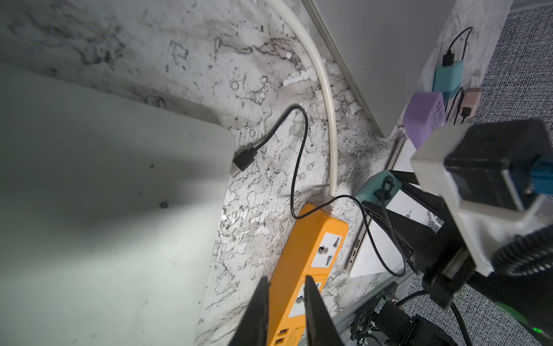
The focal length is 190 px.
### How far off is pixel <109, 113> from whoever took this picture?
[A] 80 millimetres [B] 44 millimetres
A

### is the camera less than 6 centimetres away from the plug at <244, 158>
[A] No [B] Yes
A

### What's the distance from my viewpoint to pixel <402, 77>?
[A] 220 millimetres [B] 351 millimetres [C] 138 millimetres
A

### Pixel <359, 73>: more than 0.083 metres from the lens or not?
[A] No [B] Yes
B

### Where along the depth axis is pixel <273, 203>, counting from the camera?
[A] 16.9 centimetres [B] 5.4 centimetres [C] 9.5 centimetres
A

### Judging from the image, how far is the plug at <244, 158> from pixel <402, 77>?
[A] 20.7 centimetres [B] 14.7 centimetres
A

